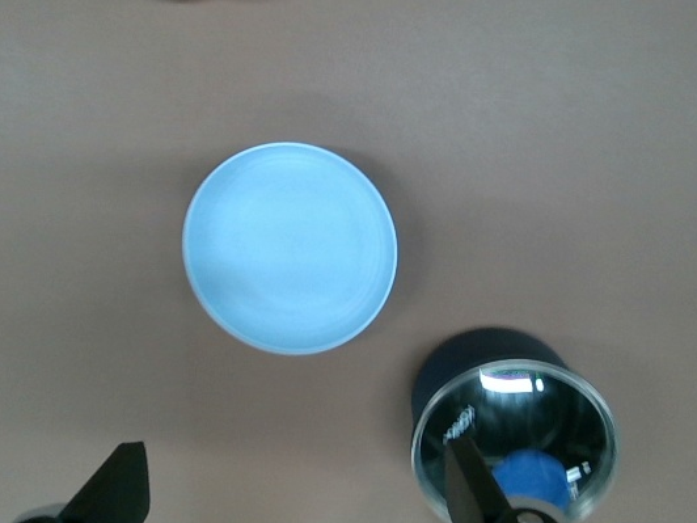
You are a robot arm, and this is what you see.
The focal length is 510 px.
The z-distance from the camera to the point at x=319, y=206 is 469 millimetres.
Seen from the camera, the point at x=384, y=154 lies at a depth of 456 millimetres.
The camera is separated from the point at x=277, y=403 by 523 millimetres.
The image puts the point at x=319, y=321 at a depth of 486 millimetres.
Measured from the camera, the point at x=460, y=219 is 467 millimetres away.
